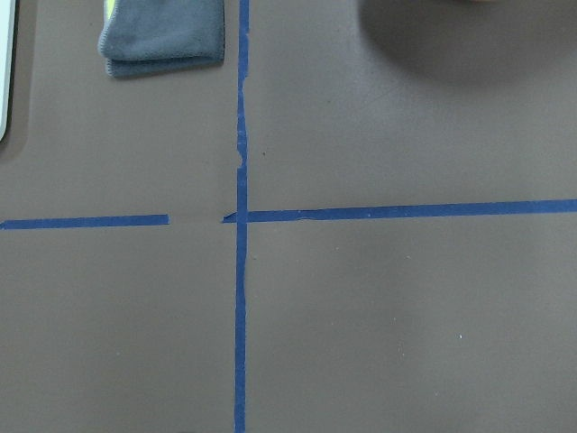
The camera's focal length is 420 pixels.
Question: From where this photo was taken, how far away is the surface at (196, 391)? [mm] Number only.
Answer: 369

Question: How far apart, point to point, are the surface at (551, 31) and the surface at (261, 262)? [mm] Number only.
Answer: 311

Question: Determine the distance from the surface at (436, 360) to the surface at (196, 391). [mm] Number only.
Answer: 208

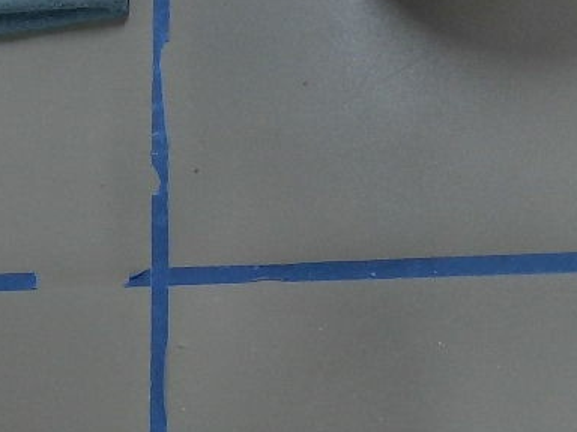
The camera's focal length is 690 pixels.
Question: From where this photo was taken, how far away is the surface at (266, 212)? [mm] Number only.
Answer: 370

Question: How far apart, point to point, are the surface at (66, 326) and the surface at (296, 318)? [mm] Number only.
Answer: 127

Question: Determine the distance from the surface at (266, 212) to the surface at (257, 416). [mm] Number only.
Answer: 107

